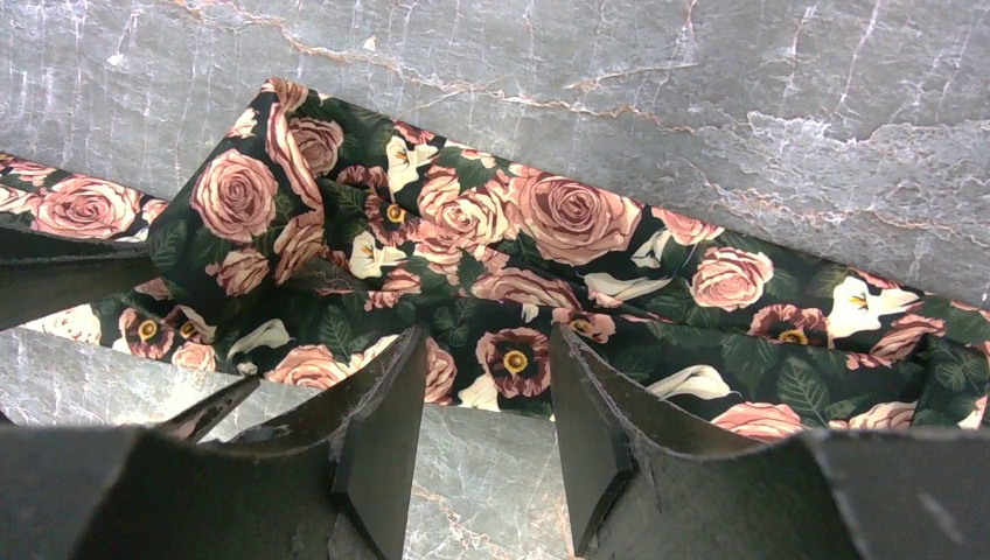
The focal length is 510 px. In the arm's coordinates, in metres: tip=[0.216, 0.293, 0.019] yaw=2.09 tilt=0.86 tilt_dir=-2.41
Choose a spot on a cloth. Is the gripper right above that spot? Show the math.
Cloth: pixel (348, 228)
Going straight down, the gripper lands at: (489, 336)
Gap right in the image: about -0.049 m
Gap up in the image: about 0.034 m
Image right, in the arm's axes = (cos(yaw), sin(yaw)) = (cos(2.09), sin(2.09)) = (-0.496, 0.868)
Image up, in the arm's axes = (-sin(yaw), cos(yaw)) = (-0.868, -0.496)
Move = gap right * image right + gap up * image up = -0.049 * (-0.496, 0.868) + 0.034 * (-0.868, -0.496) = (-0.005, -0.059) m
Goal = tip + move = (0.216, 0.293) + (-0.005, -0.059) = (0.211, 0.234) m
Distance to move = sqrt((-0.005)^2 + (-0.059)^2) = 0.059 m
Lined up (within 0.02 m)? 0.059 >= 0.02, so no
